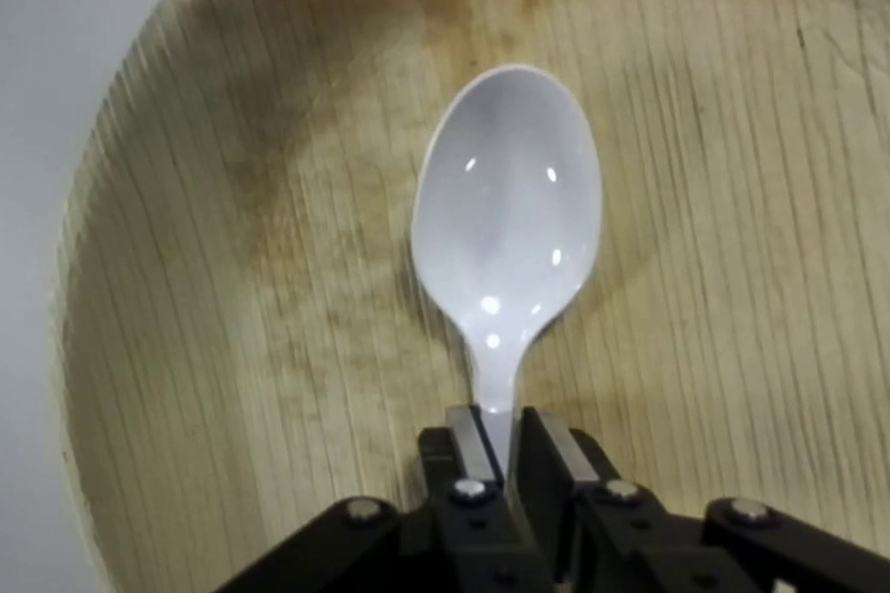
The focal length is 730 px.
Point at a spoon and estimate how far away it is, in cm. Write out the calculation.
Location: (508, 193)
Opposite edges: (472, 391), (537, 69)
Apparent size = √((537 − 472)² + (391 − 69)²) = 328 px
True size ≈ 7.0 cm
Distance = focal length × true size / apparent size = 730 × 7.0 / 328 = 15.6 cm
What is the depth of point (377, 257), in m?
0.169
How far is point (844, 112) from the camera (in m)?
0.143
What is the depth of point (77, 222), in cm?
15.3
